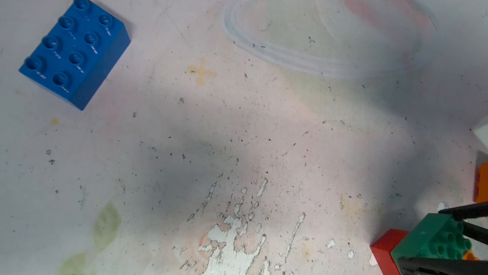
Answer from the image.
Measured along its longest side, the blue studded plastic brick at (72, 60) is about 6.2cm.
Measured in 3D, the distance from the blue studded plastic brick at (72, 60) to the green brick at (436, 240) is 30.0cm.
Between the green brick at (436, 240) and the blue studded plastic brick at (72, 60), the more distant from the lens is the green brick.
